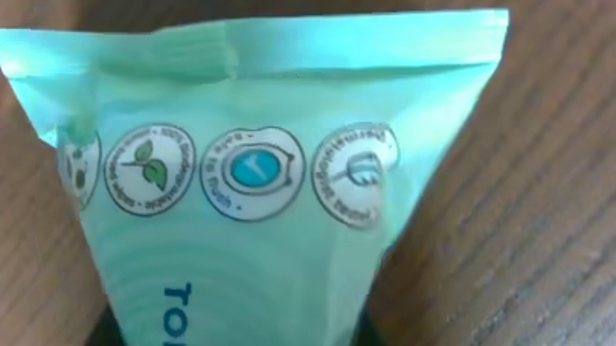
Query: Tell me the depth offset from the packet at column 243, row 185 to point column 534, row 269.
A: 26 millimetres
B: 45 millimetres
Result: A
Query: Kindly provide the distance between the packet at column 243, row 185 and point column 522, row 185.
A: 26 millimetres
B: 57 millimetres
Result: B
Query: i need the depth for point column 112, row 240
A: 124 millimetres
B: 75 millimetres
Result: B
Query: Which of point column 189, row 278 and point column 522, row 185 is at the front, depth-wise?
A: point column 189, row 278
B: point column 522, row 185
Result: A
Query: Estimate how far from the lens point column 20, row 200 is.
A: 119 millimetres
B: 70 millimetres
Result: A
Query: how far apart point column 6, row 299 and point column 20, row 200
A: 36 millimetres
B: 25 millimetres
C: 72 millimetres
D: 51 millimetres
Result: B
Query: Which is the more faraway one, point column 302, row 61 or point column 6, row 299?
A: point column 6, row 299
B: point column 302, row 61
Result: A
